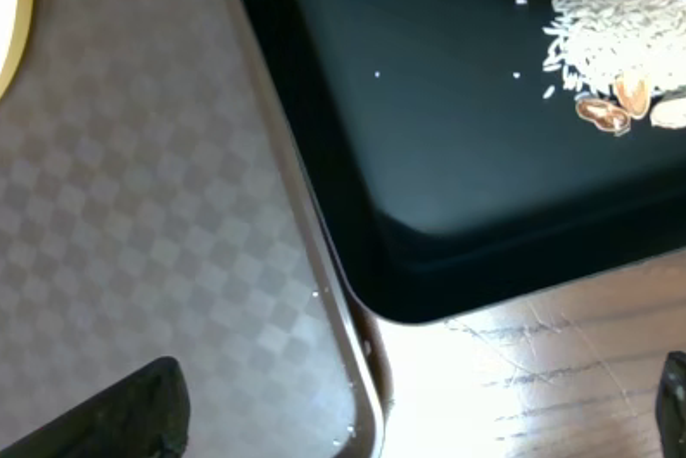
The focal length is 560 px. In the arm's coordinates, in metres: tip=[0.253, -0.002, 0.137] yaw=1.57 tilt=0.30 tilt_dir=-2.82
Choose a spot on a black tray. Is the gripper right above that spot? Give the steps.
Black tray: at (488, 201)
Spot straight below the gripper: (446, 231)
Gap right in the picture ≈ 0.017 m
Gap up in the picture ≈ 0.013 m
Picture right, in the arm's axes = (cos(yaw), sin(yaw)) = (cos(1.57), sin(1.57)) = (0.001, 1.000)
Picture up, in the arm's axes = (-sin(yaw), cos(yaw)) = (-1.000, 0.001)
Move = gap right × picture right + gap up × picture up = 0.017 × (0.001, 1.000) + 0.013 × (-1.000, 0.001) = (-0.013, 0.017) m
New position = tip + move = (0.253, -0.002) + (-0.013, 0.017) = (0.240, 0.015) m
Distance to move = √((-0.013)² + 0.017²) = 0.021 m
Lined up (within 0.02 m)? 0.021 ≥ 0.02, so no
